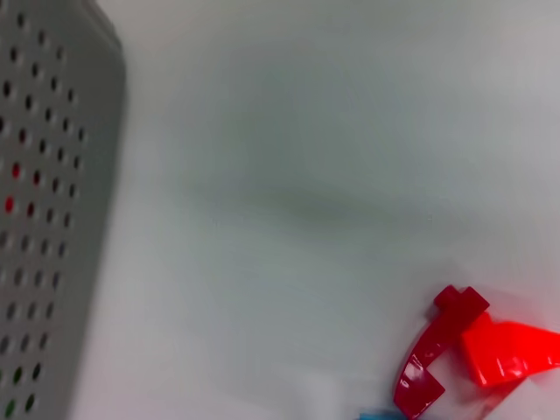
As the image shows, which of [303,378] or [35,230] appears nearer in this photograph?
[35,230]

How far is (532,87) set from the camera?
0.203 meters

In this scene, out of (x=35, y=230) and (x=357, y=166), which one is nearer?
(x=35, y=230)

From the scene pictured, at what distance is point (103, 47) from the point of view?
19.7cm

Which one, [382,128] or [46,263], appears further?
[382,128]

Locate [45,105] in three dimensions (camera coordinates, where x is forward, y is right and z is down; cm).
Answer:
(16.6, -7.0, -3.3)

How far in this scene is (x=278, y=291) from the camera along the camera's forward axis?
0.206 metres

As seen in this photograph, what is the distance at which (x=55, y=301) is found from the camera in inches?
7.28

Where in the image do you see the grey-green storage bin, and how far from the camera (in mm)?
(49, 219), 175 mm

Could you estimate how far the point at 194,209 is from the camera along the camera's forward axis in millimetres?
218

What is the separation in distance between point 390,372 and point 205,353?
2.76 inches

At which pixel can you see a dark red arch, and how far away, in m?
[433, 350], 0.184 m

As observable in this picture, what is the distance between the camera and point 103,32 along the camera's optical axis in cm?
19.9

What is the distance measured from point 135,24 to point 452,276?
16.9cm

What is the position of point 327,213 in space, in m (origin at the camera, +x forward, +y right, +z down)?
(0.208, 0.021, 0.000)

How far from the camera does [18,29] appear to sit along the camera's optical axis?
0.491 feet

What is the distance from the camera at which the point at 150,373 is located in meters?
0.209

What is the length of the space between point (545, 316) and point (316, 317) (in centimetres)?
8.0

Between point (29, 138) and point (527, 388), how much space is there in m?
0.182
